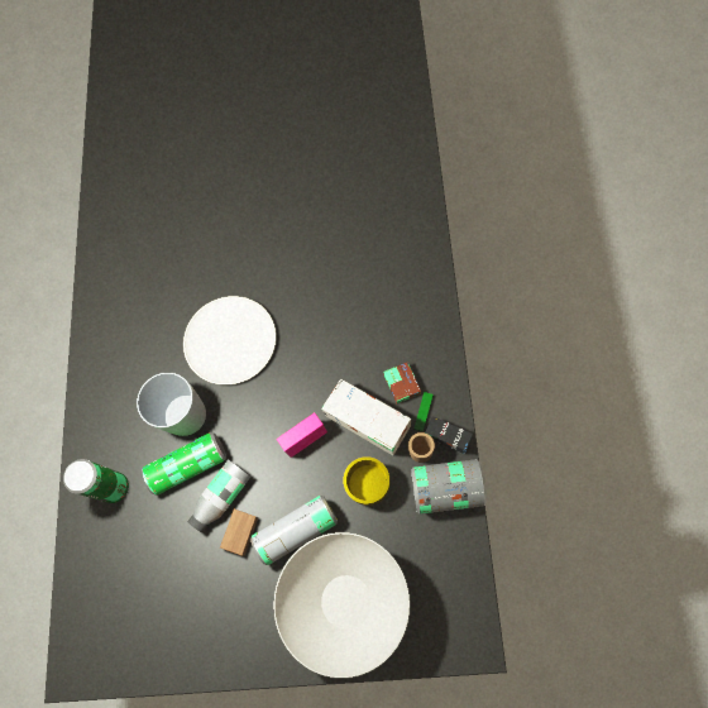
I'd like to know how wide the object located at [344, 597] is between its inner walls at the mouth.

197 mm

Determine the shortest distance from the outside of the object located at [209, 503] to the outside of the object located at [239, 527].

10 mm

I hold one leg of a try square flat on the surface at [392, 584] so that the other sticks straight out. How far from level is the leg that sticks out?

36 deg

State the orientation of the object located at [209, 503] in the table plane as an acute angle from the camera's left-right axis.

54 deg

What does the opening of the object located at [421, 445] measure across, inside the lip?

32 mm

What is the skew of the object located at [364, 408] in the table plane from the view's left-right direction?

32 deg

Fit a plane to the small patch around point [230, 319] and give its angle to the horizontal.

2 deg

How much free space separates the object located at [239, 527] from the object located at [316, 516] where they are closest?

8 mm

